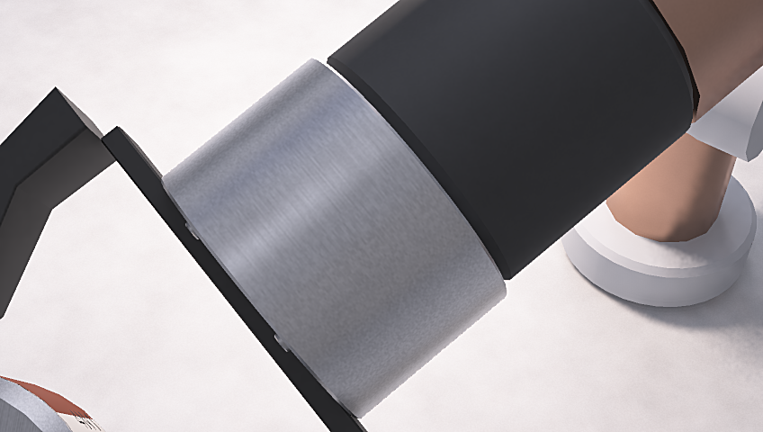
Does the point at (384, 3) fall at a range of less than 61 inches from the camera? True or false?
true
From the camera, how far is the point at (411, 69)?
Approximately 9.9 inches.
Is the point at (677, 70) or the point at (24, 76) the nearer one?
The point at (677, 70) is closest.
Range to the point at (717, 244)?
The depth is 26.8 inches.
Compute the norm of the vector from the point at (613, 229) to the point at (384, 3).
It comes to 12.6 inches.
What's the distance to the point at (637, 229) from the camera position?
Close to 26.9 inches.
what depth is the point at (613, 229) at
Roughly 27.1 inches from the viewpoint.
